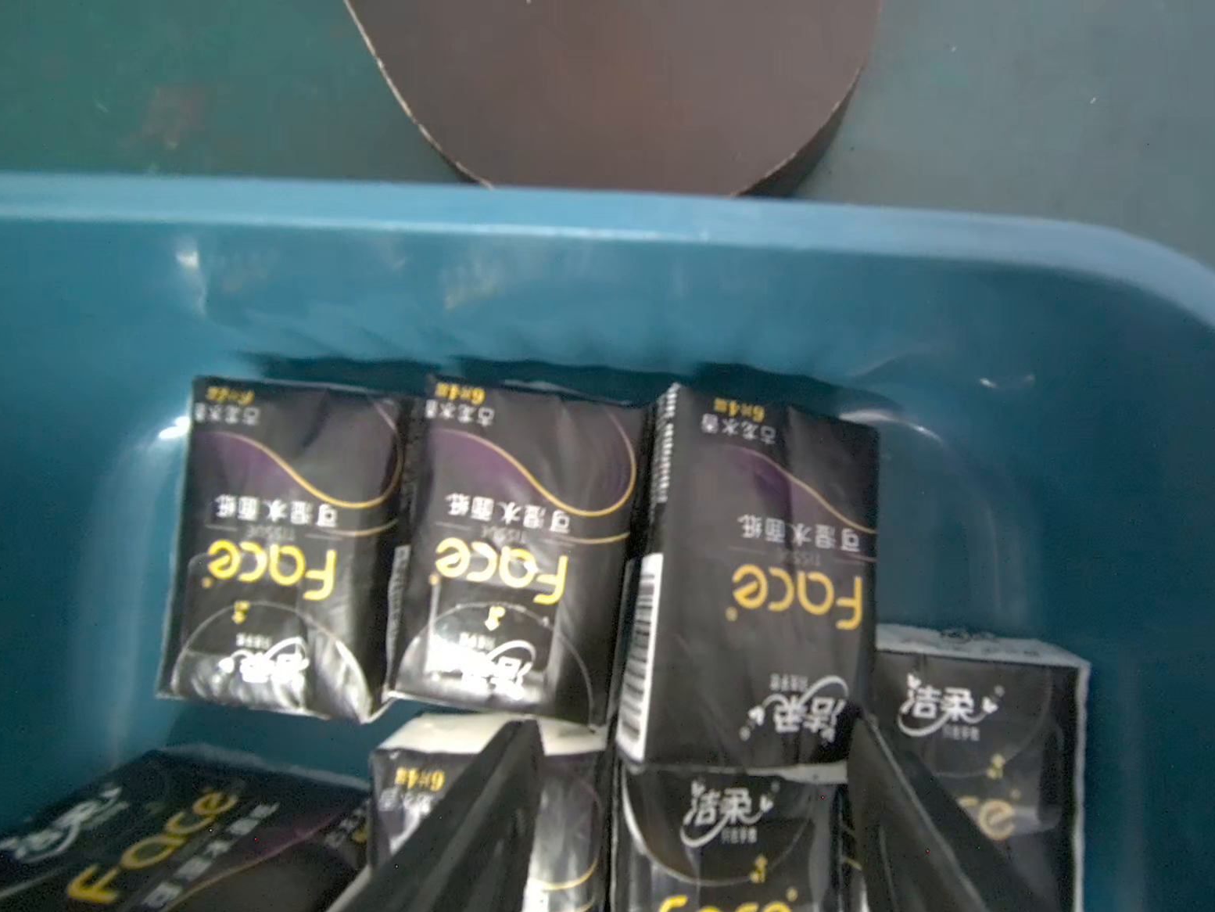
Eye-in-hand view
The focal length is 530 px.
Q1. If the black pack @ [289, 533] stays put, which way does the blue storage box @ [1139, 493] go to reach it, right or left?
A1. left

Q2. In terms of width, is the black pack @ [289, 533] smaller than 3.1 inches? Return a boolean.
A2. true

